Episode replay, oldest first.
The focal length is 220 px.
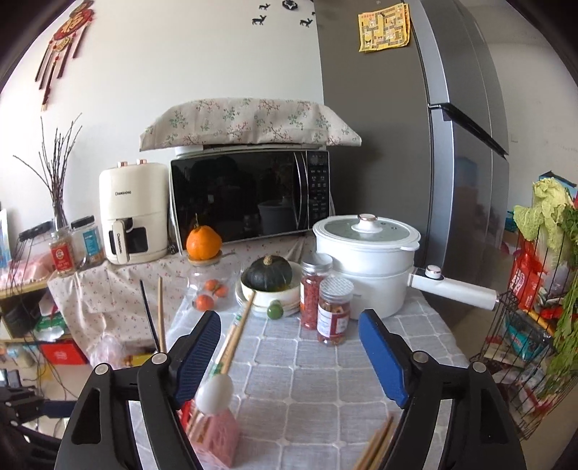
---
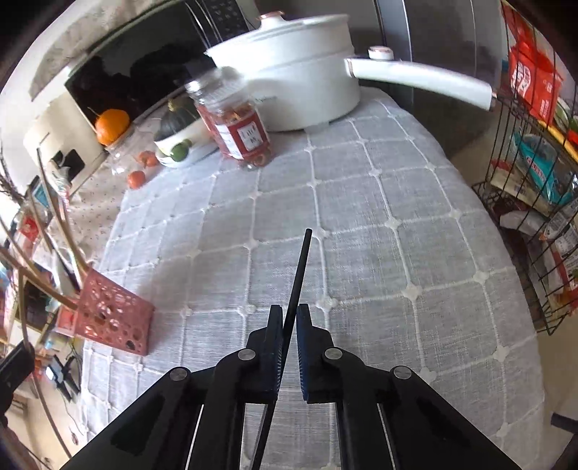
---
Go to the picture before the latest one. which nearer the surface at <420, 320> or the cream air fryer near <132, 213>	the surface at <420, 320>
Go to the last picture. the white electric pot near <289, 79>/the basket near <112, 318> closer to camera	the basket
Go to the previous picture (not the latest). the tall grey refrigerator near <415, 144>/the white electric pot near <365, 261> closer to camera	the white electric pot
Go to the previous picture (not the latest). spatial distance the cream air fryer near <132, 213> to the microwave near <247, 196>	13 inches
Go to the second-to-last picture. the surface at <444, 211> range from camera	19 inches
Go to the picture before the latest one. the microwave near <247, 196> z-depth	22 inches
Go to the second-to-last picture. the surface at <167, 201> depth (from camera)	23 inches
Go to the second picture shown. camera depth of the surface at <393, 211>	8 inches
